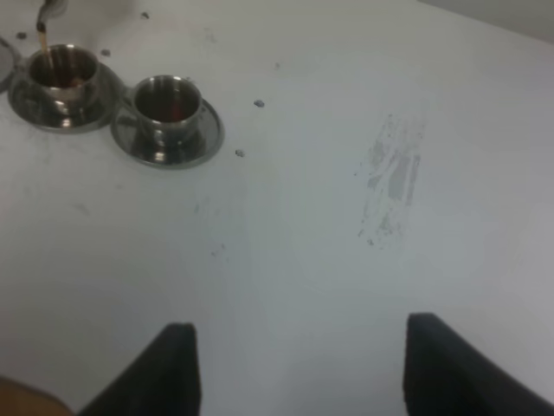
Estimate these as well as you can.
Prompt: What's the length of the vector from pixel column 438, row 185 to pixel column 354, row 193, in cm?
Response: Somewhere around 8.4 cm.

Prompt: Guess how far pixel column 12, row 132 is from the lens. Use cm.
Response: It's roughly 44.3 cm from the lens.

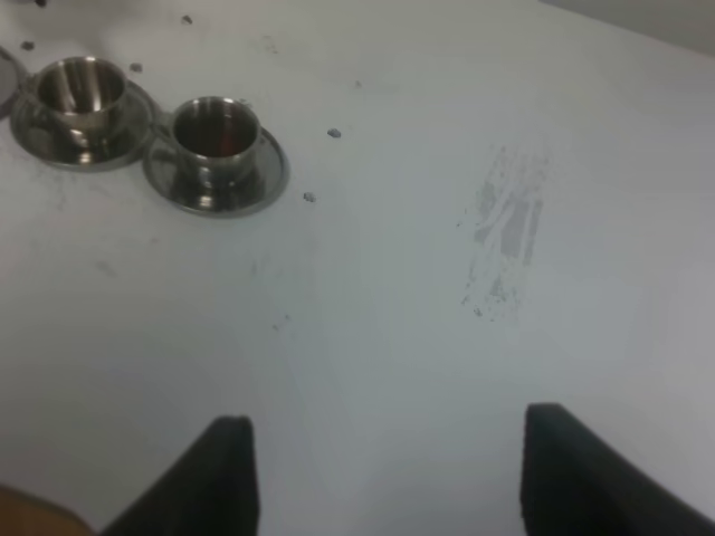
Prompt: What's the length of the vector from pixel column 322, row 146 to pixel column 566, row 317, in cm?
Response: Somewhere around 21.2 cm.

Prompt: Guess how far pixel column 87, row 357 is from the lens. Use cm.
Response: It's roughly 37.5 cm from the lens.

